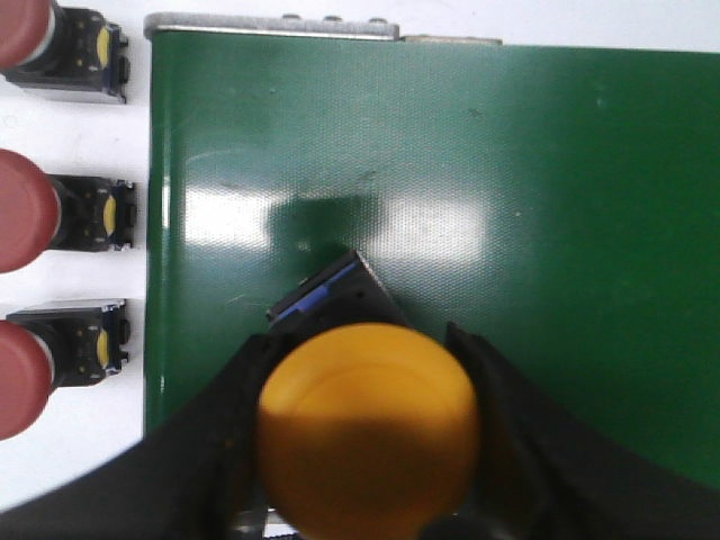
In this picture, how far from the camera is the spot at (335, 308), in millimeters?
About 136 millimeters.
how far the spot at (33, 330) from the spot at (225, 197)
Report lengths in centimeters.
About 8.5 centimeters.
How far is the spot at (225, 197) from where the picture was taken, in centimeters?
About 17.3 centimeters.
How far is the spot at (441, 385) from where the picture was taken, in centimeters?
About 9.7 centimeters.
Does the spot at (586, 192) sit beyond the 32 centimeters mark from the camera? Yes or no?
No.
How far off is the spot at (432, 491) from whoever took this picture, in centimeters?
About 9.3 centimeters.
